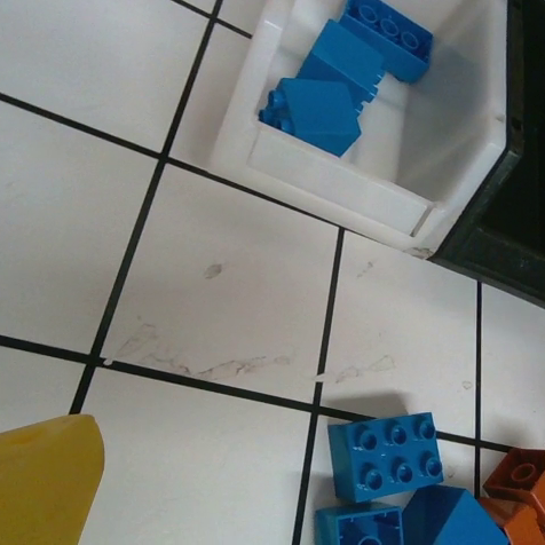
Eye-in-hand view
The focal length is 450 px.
the blue lego at (381,456) est. width: 3.1 centimeters
real distance the blue lego at (381,456) to the blue brick at (369,522): 2.7 centimeters
the blue lego at (381,456) longest dimension: 5.0 centimeters
